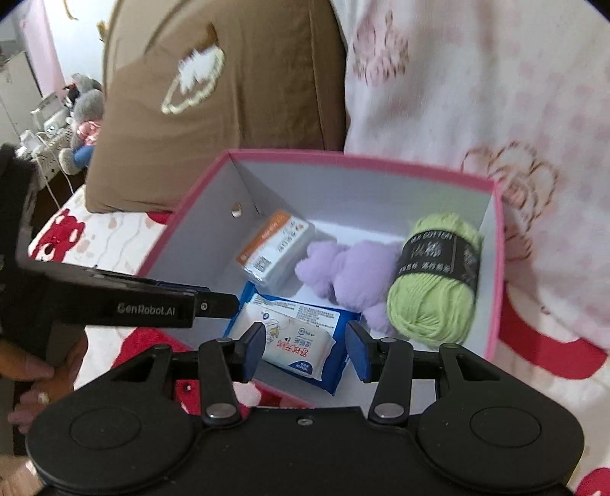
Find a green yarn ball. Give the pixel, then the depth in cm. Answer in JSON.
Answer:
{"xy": [435, 282], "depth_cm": 19.7}

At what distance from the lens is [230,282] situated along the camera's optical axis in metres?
0.333

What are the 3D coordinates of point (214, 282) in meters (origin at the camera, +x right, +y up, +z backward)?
(-0.109, -0.021, -0.333)

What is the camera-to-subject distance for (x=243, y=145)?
0.998 ft

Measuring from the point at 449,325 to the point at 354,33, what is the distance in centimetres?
27.3

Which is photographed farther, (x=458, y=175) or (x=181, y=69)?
(x=181, y=69)

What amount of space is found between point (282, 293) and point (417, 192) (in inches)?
6.70

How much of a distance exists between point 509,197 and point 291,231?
22.6cm

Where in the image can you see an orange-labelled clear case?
[275,248]

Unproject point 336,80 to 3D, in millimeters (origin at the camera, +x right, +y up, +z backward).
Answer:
(37, 209, -272)

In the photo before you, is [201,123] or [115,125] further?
[115,125]

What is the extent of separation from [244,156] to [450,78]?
22.4 centimetres

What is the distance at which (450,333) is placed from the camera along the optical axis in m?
0.195

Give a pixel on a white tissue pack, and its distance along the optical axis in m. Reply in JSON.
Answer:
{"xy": [294, 343], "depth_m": 0.231}

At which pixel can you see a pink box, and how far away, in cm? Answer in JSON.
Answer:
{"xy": [358, 160], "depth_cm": 24.0}

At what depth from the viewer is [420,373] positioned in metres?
0.085

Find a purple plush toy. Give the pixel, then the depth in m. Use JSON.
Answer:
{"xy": [347, 271], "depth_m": 0.264}

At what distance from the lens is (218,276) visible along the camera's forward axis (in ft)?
1.110

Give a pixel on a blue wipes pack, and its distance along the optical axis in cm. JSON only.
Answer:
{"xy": [305, 317], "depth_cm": 26.5}

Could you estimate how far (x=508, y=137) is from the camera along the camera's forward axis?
0.578 feet

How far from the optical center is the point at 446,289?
0.632 ft

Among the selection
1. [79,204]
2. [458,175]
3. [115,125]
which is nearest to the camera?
[458,175]

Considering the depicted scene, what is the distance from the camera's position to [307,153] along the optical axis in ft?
0.841
